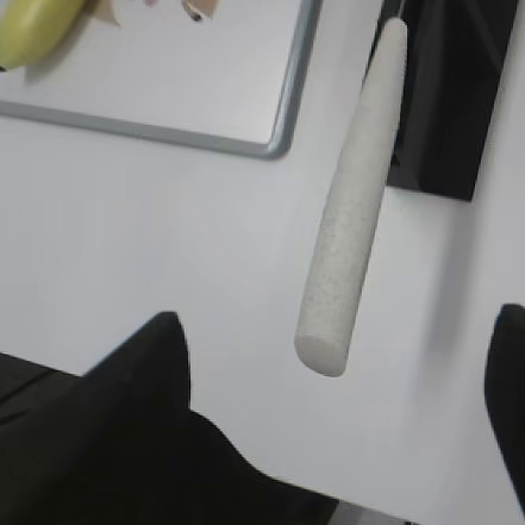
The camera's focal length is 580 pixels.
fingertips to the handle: 3 inches
